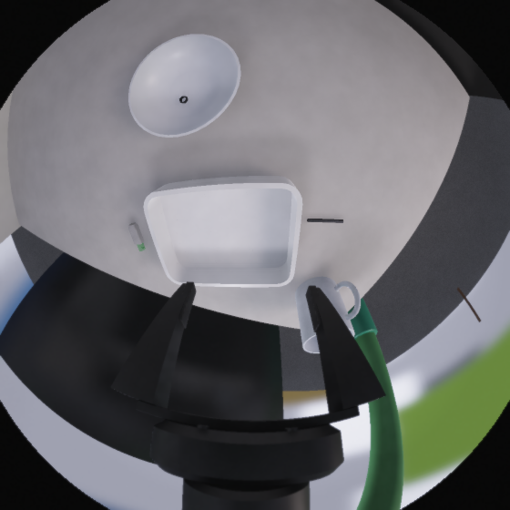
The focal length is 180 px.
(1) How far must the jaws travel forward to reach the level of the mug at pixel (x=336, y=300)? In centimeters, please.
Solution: 9.0
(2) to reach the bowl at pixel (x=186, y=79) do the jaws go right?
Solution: no
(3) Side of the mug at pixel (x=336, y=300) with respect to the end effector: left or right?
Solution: right
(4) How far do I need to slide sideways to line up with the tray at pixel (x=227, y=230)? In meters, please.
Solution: 0.040 to the left
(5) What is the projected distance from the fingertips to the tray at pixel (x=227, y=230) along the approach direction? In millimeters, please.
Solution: 150
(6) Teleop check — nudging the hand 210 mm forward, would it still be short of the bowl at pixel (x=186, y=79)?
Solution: no
